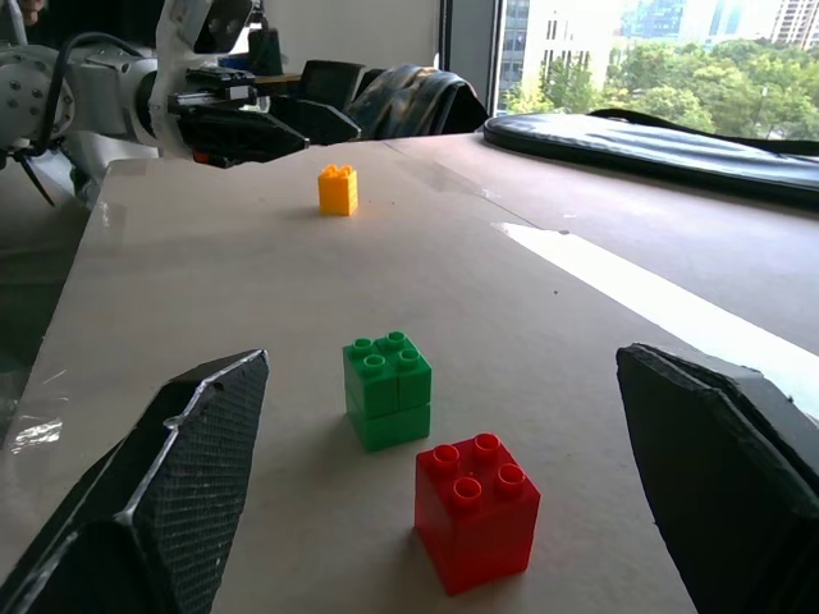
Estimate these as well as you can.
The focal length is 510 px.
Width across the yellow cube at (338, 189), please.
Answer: 0.038 m
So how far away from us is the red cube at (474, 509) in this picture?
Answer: 0.153 m
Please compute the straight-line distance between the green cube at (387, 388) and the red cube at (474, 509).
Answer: 0.070 m
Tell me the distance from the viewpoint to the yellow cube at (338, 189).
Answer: 0.480 m
